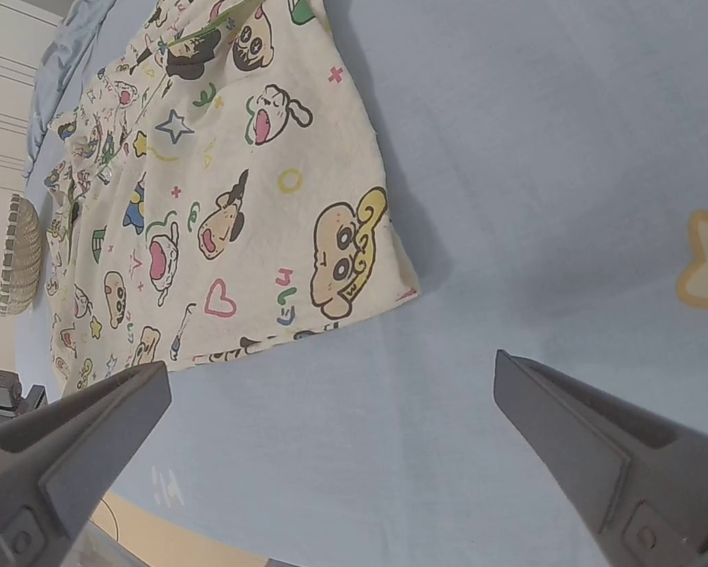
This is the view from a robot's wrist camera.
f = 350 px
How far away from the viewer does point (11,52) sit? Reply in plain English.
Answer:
The image puts point (11,52) at a depth of 861mm.
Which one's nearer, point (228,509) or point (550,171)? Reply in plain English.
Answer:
Out of point (228,509) and point (550,171), closest to the camera is point (550,171).
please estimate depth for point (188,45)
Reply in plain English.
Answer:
From where the picture was taken, point (188,45) is about 184mm away.
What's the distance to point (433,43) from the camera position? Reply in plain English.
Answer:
Measured from the camera, point (433,43) is 123mm away.
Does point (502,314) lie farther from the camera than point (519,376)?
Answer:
Yes.
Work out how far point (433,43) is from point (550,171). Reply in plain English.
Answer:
The vector from point (433,43) to point (550,171) has a length of 73mm.
